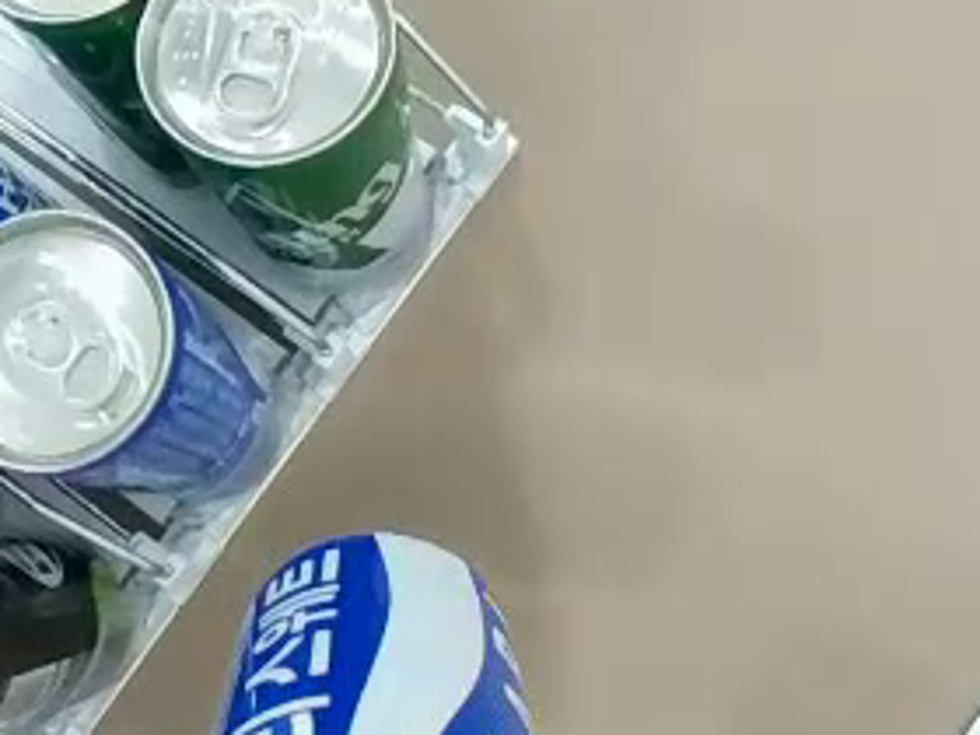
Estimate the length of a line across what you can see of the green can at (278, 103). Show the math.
Actual size ≈ 4.8 cm
Edge pixels: (158, 125), (403, 82)
Size in pixels = √((403 − 158)² + (125 − 82)²) = 249 px
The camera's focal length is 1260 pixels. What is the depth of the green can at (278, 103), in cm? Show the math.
Depth = focal length × actual size / size in pixels = 1260 × 4.8 / 249 = 24.3 cm
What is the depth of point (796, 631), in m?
0.366
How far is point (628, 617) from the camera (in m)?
0.370
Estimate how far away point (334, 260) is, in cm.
32.6
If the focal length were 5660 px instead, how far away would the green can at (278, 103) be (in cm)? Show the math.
Depth = focal length × actual size / size in pixels = 5660 × 4.8 / 249 = 109.1 cm
